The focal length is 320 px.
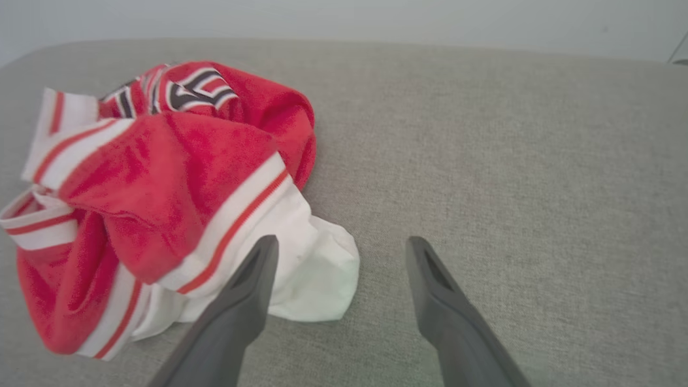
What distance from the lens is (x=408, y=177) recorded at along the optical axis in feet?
0.72

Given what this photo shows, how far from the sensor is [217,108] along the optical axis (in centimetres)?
17.8

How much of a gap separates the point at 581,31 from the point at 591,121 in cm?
29.3

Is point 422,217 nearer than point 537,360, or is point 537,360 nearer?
point 537,360

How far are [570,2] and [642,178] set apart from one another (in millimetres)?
334

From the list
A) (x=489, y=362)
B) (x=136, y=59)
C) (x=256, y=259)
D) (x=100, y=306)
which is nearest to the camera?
(x=489, y=362)

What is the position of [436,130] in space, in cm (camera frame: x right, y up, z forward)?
(7.0, 4.7, 24.6)

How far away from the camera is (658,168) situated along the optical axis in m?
0.21

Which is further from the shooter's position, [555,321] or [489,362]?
[555,321]

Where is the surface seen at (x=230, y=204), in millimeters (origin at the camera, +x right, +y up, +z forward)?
(-51, -5, 146)

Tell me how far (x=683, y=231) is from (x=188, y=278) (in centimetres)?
26.7

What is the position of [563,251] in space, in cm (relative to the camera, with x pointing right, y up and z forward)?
(12.2, -3.2, 18.2)

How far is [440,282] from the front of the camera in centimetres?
8.9

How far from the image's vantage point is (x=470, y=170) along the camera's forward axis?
219 mm

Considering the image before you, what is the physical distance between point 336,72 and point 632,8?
0.41 meters

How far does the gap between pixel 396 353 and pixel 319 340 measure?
3.9 cm

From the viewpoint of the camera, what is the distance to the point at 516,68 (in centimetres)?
29.8

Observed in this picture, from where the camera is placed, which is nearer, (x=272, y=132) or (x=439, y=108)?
(x=272, y=132)

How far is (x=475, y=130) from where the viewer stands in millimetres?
242

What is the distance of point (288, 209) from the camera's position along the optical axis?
16.1 centimetres

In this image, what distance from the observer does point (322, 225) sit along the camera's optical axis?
0.19 metres

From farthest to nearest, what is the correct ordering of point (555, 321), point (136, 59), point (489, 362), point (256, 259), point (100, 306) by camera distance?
point (136, 59), point (555, 321), point (100, 306), point (256, 259), point (489, 362)

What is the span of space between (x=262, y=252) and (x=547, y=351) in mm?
146
